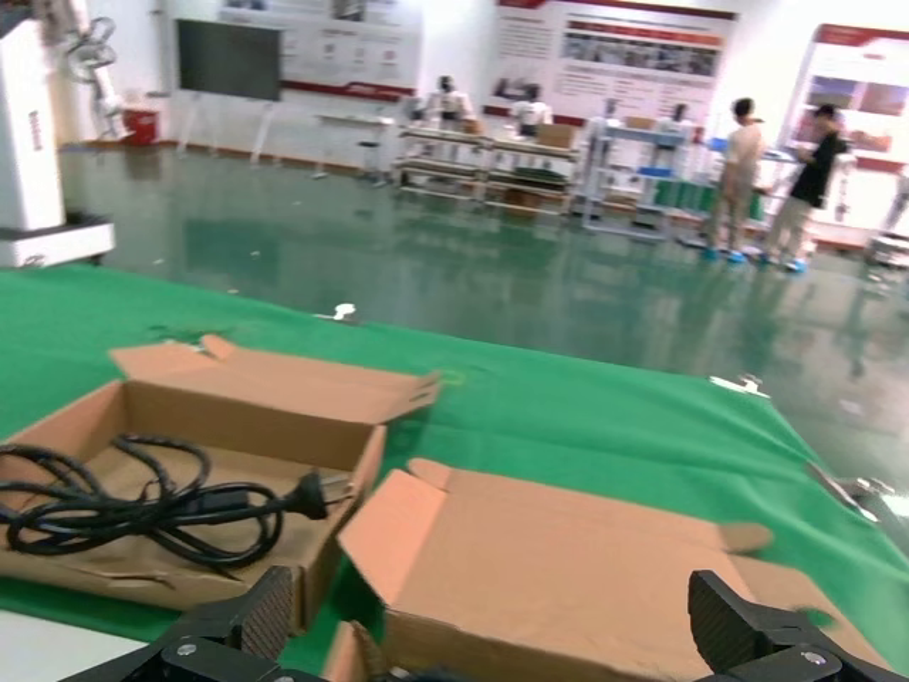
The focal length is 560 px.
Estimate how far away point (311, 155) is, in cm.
638.0
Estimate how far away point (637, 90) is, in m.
5.976
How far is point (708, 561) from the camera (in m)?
0.423
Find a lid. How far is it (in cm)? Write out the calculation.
Position in the image: (323, 390)
Edge pixels: (116, 351), (431, 404)
Apparent size = √((431 - 116)² + (404 - 351)²) = 319 px
True size ≈ 31.1 cm
Depth = focal length × true size / apparent size = 560 × 31.1 / 319 = 54.6 cm
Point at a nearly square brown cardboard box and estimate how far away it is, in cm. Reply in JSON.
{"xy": [273, 418], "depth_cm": 49.0}
